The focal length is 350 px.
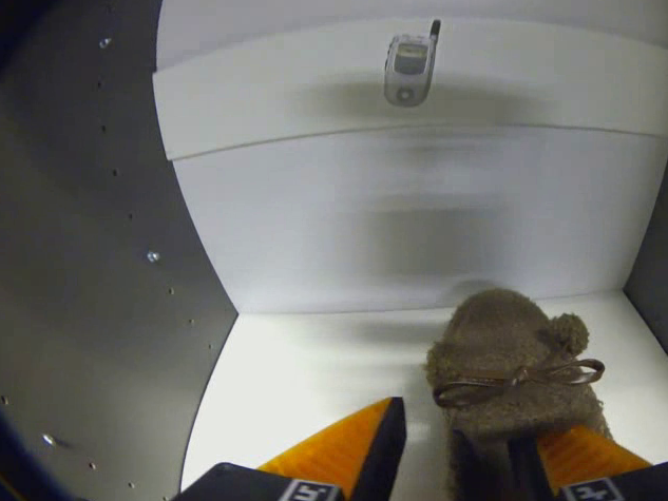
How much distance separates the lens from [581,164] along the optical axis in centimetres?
16.2

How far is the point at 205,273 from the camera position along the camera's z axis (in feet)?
0.86

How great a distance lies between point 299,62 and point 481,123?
10.9 centimetres

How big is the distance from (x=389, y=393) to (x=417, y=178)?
0.506 feet

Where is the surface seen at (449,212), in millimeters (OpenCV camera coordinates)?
(70, -27, 204)

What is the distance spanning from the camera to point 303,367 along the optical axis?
23.9cm

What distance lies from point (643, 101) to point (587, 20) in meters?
0.07

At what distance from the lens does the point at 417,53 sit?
148mm

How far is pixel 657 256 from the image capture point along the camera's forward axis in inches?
6.48

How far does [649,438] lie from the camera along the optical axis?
0.356 ft

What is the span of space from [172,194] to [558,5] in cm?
27.0

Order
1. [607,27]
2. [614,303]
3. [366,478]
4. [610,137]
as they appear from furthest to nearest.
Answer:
[614,303]
[610,137]
[607,27]
[366,478]

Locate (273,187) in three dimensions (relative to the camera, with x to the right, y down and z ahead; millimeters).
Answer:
(-40, -44, 215)

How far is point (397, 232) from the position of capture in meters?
0.22

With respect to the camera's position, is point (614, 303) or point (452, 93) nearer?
point (452, 93)

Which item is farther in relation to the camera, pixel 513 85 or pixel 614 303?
pixel 614 303

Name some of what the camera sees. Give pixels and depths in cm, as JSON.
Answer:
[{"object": "shoe cabinet", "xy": [421, 223], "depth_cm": 21.3}, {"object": "cabinet floor", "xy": [284, 381], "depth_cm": 23.1}]

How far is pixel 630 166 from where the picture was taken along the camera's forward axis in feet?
0.50
